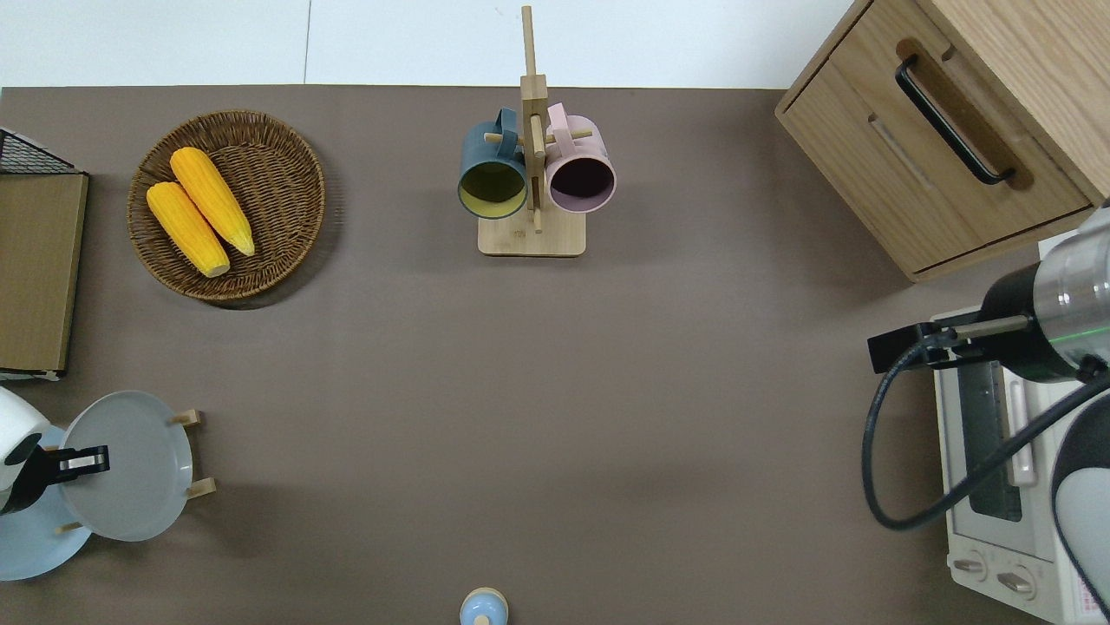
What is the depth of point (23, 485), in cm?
55.7
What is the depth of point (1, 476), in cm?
51.5
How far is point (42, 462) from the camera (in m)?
0.581
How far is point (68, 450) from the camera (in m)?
0.643
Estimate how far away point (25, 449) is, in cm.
52.9
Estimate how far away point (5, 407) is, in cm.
52.3
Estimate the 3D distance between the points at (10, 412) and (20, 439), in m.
0.026
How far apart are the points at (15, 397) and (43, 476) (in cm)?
9.6
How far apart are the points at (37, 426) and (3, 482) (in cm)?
5.3
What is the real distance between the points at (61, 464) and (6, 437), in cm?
10.2
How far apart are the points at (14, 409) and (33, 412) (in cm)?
1.3
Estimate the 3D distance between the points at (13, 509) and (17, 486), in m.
0.030
